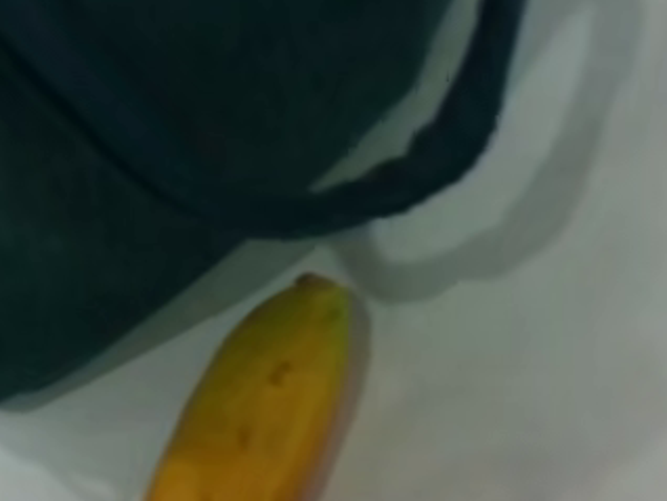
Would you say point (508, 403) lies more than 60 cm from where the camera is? Nope.
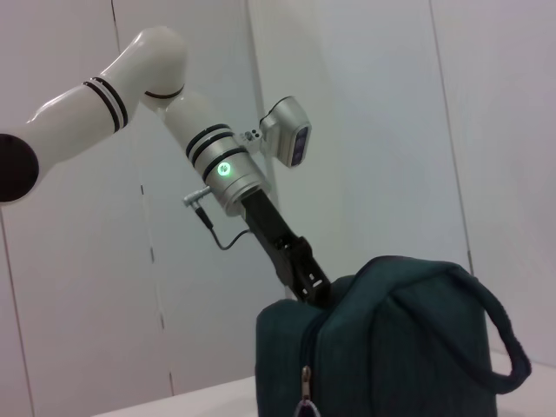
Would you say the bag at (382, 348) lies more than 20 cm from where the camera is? Yep.
